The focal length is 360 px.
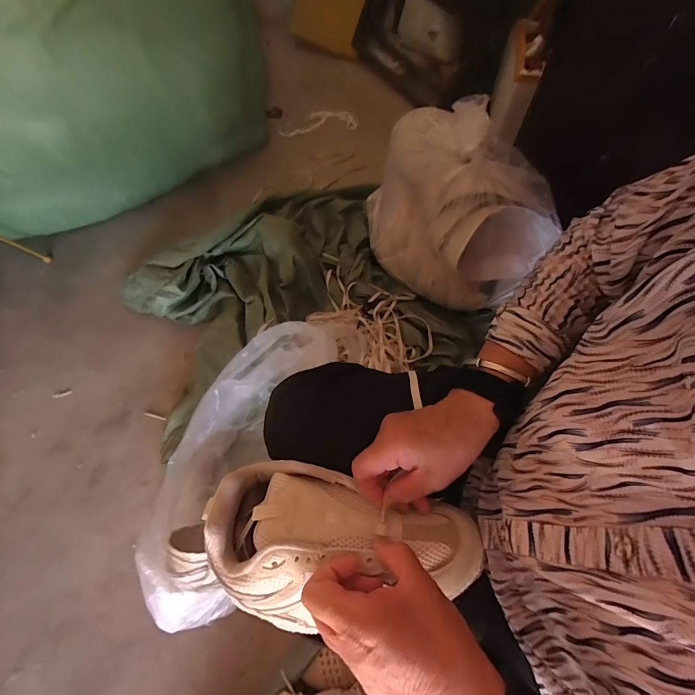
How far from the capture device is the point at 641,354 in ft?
0.704

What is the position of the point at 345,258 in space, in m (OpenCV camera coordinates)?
(-0.003, -0.237, 0.941)

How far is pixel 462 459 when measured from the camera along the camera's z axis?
28.7 cm

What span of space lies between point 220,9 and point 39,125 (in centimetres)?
49.3

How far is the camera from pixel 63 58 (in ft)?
2.442

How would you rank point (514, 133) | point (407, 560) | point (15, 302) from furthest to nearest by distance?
point (514, 133) → point (15, 302) → point (407, 560)

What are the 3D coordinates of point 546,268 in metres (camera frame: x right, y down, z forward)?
(0.177, -0.070, 0.310)

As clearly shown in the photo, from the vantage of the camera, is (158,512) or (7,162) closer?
(158,512)

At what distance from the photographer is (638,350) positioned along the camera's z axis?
0.715 feet

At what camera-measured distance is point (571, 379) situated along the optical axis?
0.243 m

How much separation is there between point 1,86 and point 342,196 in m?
0.780

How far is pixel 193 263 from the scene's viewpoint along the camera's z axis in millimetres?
875

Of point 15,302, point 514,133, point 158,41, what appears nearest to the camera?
point 158,41

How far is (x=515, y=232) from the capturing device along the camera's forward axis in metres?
0.734

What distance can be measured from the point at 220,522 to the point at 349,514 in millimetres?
107

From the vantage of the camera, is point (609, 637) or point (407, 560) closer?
point (609, 637)

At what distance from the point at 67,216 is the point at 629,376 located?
1.256 metres

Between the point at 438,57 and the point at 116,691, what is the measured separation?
2.324m

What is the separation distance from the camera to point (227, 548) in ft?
0.975

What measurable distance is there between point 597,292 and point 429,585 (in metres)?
0.267

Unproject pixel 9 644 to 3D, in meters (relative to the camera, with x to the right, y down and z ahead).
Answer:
(-0.582, 0.512, 0.638)

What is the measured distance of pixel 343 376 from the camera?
1.417 feet

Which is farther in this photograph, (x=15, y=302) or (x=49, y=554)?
(x=15, y=302)
